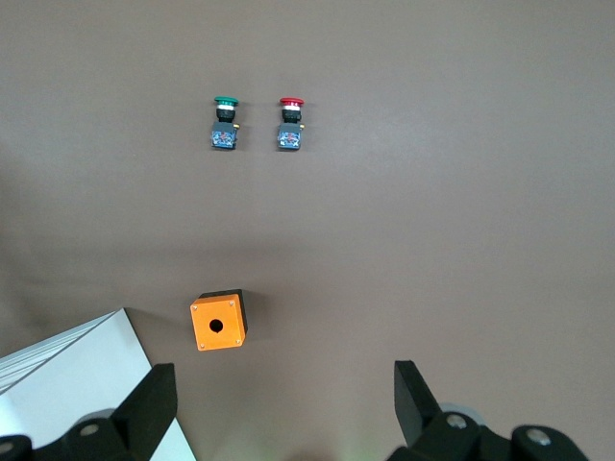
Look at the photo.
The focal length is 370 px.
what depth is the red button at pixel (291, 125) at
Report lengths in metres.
0.584 m

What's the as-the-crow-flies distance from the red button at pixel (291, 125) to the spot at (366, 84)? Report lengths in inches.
5.6 in

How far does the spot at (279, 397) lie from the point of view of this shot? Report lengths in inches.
26.7 in

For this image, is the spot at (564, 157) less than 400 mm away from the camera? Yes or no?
no

